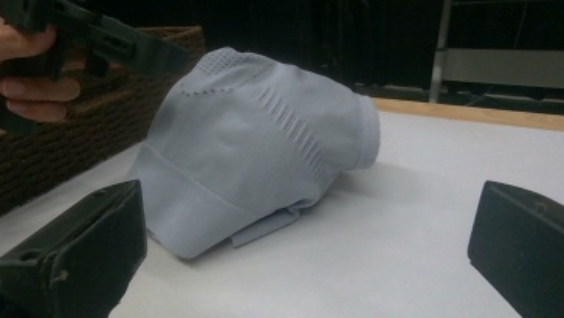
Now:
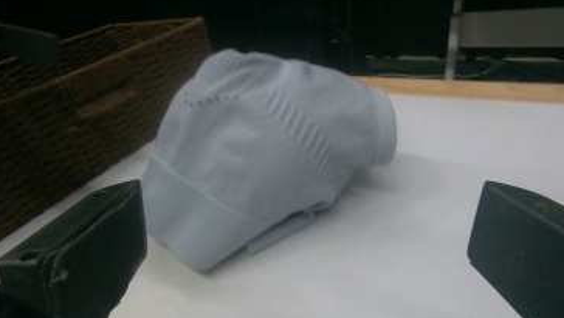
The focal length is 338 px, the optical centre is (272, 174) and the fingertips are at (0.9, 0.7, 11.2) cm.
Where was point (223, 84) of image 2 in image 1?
[219, 78]
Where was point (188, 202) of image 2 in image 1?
[177, 188]
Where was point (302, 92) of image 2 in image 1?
[294, 90]
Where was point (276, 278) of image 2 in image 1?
[259, 270]
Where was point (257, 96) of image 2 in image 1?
[252, 91]
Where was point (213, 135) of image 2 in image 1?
[206, 125]
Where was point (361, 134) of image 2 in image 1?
[347, 133]
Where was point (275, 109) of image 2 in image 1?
[267, 104]
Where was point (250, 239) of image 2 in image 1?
[235, 231]
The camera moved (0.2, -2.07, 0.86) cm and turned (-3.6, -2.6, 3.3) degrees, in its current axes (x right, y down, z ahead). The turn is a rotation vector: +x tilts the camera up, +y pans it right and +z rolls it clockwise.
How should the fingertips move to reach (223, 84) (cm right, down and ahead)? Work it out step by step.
Match in image 1: (219, 78)
Lens distortion: small
Corrected for the turn = (219, 78) rotated by (3.6, 2.6, -3.3) degrees = (228, 58)
Disparity in y = 58 − 84 = -26 px
Pixels from centre = 58 − 174 = -116 px
Depth = (focal length × move down − pixels from centre × move ahead) / disparity = (338 × (-2.07) − (-116) × 0.86) / (-26) = (-699.66 − (-99.76)) / (-26) = -599.9 / (-26) = 23.1 cm
Right of the camera = (x − centre x) × depth / focal length = (223 − 272) × 23.1 / 338 = -3.3 cm
Down from the camera = (y − centre y) × depth / focal length = (84 − 174) × 23.1 / 338 = -6.2 cm
From the fingertips = (right, down, depth) − fingertips = (-3.3, -6.2, 23.1) − (0.9, 0.7, 11.2) = (-4.2, -6.9, 11.9) cm
Between the fingers? no
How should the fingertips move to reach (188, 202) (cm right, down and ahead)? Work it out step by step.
Match in image 1: (177, 188)
Lens distortion: small
Corrected for the turn = (177, 188) rotated by (3.6, 2.6, -3.3) degrees = (194, 172)
Disparity in y = 172 − 202 = -30 px
Pixels from centre = 172 − 174 = -2 px
Depth = (focal length × move down − pixels from centre × move ahead) / disparity = (338 × (-2.07) − (-2) × 0.86) / (-30) = (-699.66 − (-1.72)) / (-30) = -697.94 / (-30) = 23.3 cm
Right of the camera = (x − centre x) × depth / focal length = (188 − 272) × 23.3 / 338 = -5.8 cm
Down from the camera = (y − centre y) × depth / focal length = (202 − 174) × 23.3 / 338 = 1.9 cm
From the fingertips = (right, down, depth) − fingertips = (-5.8, 1.9, 23.3) − (0.9, 0.7, 11.2) = (-6.7, 1.2, 12.1) cm
Between the fingers? no
